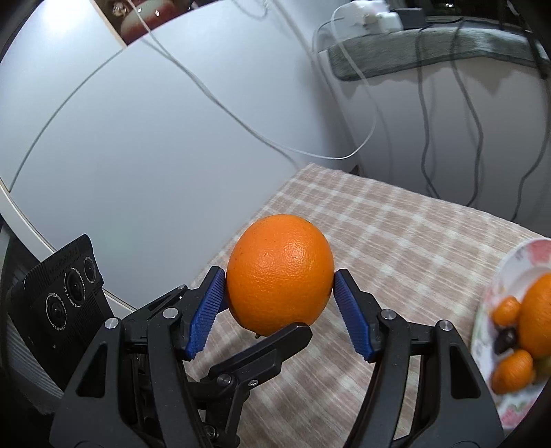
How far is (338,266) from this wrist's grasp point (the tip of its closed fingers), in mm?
133

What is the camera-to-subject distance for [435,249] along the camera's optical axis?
0.181 metres

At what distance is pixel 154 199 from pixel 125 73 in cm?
21.3

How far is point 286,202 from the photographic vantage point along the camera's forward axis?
0.376m

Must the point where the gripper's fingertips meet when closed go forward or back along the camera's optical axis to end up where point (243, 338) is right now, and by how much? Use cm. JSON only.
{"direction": "forward", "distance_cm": 10.0}

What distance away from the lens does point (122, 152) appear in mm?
242

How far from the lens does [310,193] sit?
35.8cm

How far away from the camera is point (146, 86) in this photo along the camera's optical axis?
228 mm

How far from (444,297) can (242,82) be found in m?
0.417

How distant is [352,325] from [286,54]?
17.86 inches

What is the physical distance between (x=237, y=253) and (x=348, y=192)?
0.805 feet

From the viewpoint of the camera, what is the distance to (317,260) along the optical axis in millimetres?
103

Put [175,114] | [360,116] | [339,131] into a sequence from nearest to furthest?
[175,114]
[360,116]
[339,131]

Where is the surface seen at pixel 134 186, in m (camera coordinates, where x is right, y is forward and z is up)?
(-0.218, 0.269, 0.047)

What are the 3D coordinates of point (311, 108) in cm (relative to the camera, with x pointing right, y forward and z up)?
(7.4, 40.9, 23.4)

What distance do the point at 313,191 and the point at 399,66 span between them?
27.8 centimetres

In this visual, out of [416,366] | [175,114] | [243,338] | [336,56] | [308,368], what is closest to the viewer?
[416,366]

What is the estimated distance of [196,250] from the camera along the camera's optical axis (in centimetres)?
36.0

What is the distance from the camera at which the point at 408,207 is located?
0.233m

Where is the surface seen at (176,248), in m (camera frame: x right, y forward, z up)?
(-0.175, 0.337, -0.054)

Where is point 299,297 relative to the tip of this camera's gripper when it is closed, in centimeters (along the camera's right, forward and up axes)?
(0.9, -3.4, -0.1)

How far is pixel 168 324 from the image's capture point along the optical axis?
65 millimetres

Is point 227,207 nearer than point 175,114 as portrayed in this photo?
No

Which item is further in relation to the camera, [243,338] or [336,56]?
[336,56]

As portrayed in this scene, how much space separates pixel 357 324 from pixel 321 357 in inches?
5.49

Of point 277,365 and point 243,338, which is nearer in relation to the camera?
point 277,365

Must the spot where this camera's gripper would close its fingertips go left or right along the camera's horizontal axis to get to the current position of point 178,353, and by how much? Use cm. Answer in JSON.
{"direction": "left", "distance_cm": 3.6}
